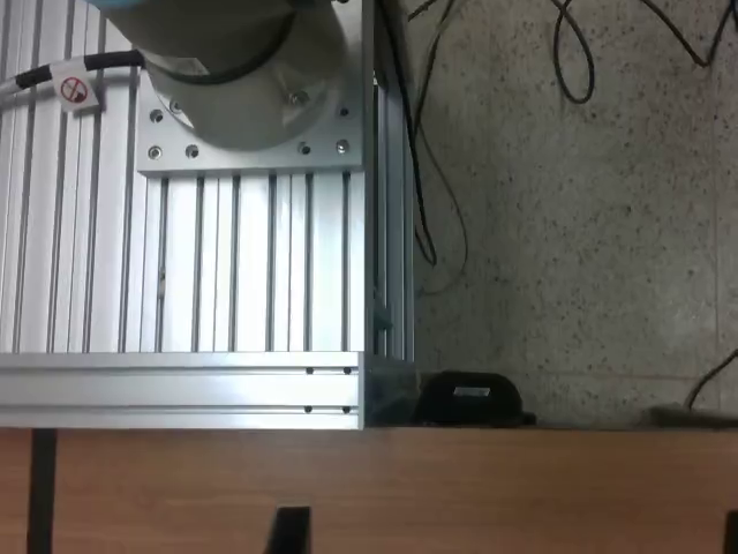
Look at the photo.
Input: How far is the point at (497, 446) from me, looking through this camera? Report lengths in cm.
Output: 57.4
Input: Which one is deeper in the image, the point at (542, 259) or the point at (210, 274)?
Output: point at (542, 259)
Input: In this image, is the point at (31, 42) over 100 cm away from the camera?
Output: Nope.
Input: How far is the point at (24, 447) from where the picture was taken? Report lengths in cm.
Output: 62.2
Input: how far is it the point at (210, 274) to the point at (338, 447)
Report lengths in cm.
Output: 17.8
Input: quick check: the point at (338, 447) or the point at (554, 316) closer to cam?
Output: point at (338, 447)
Input: How far from the point at (31, 42) is the point at (24, 447)? Report lengths in cm.
Output: 35.2
Input: Distance of the point at (542, 259) relative to the point at (554, 316)? Report lengths in cm.
Output: 10.7
